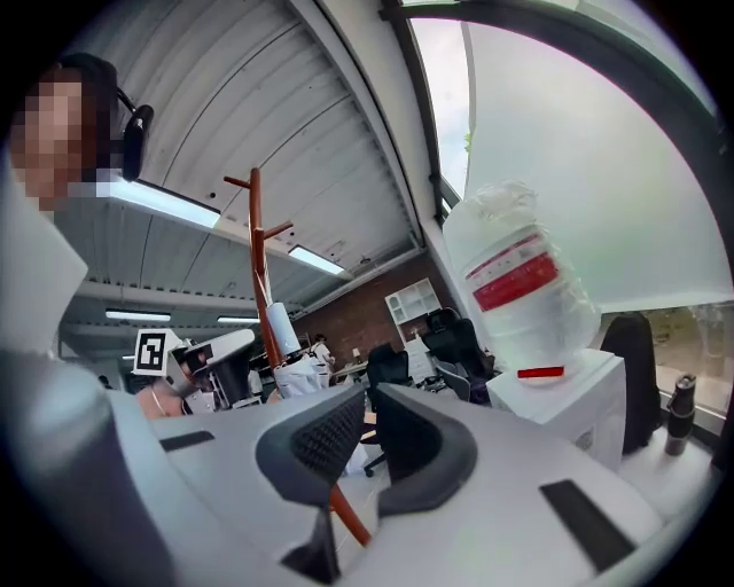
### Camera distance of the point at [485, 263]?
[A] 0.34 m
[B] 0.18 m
[A]

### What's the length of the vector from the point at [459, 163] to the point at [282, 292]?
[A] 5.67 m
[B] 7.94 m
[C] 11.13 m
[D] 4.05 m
[D]

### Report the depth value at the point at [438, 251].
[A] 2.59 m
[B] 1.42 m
[A]

